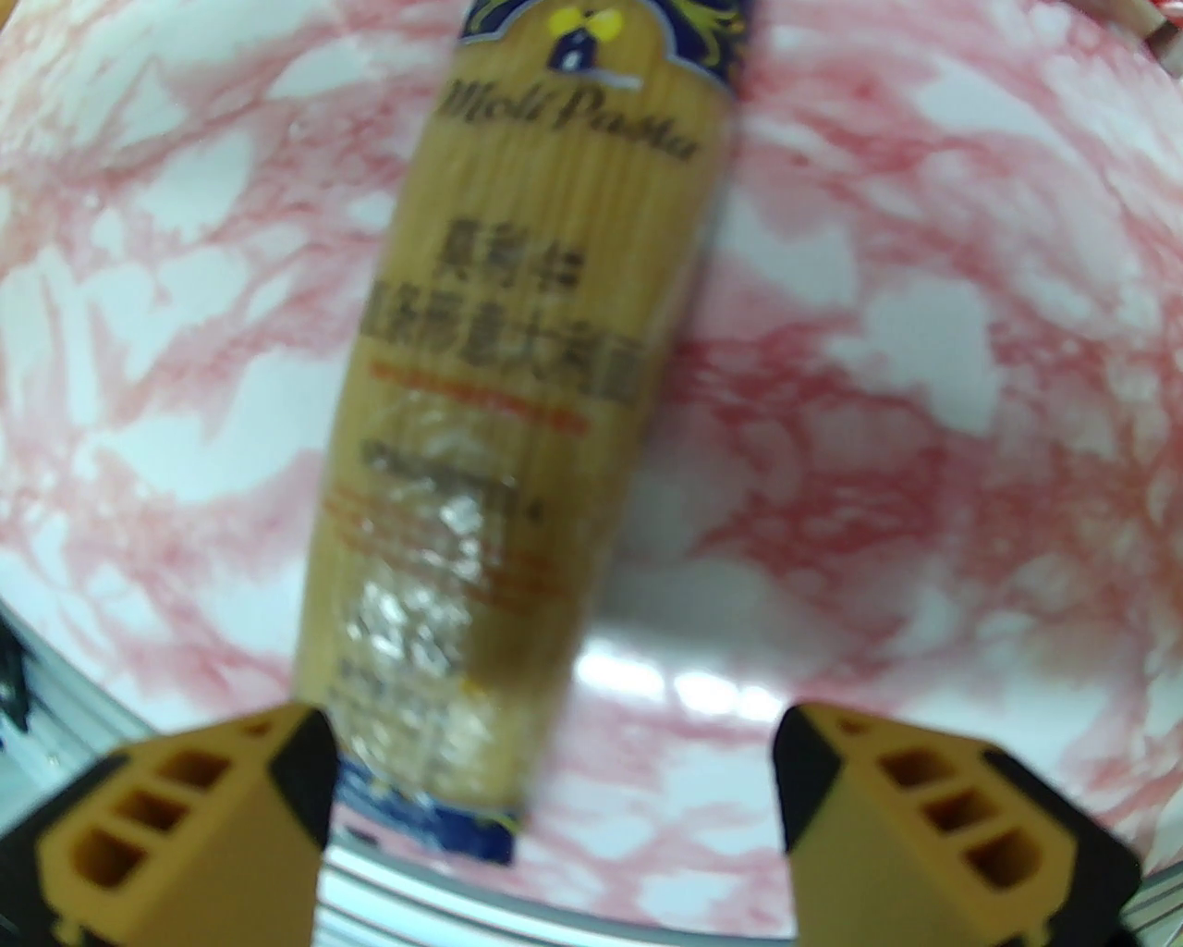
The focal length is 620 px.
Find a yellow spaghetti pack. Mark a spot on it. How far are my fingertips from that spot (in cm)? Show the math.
Where the fingertips would meet: at (568, 753), depth ≈ 9.0 cm
Yellow spaghetti pack: at (556, 199), depth ≈ 12.8 cm
Forward = object depth - fingertip depth = 12.8 - 9.0 = 3.8 cm
Right of the fingertips ≈ -0.2 cm
Down from the fingertips ≈ -10.3 cm
Total distance = sqrt(forward^2 + right^2 + down^2) = sqrt(3.8^2 + (-0.2)^2 + (-10.3)^2) = 11.0 cm
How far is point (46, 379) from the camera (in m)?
0.202
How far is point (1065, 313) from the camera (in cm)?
12.7
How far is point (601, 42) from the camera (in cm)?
12.4
